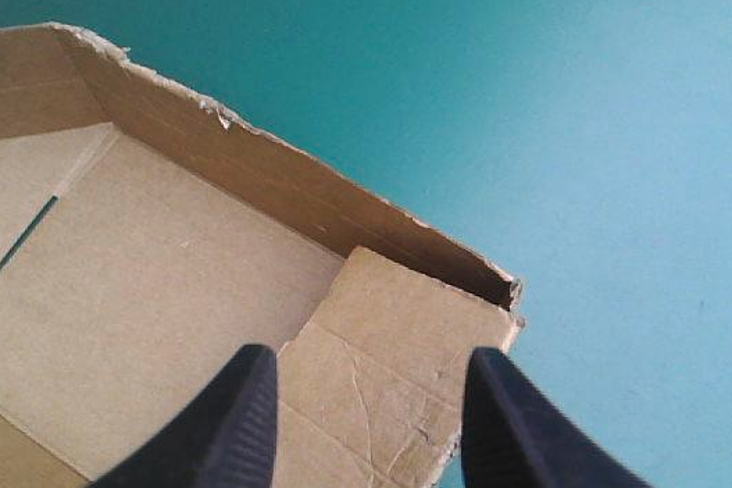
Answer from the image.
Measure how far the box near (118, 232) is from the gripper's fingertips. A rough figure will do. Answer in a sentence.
The gap is 318 mm.

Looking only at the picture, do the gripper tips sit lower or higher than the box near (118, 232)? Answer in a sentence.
The gripper tips are lower in the picture.

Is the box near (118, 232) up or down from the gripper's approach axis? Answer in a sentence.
Move down.

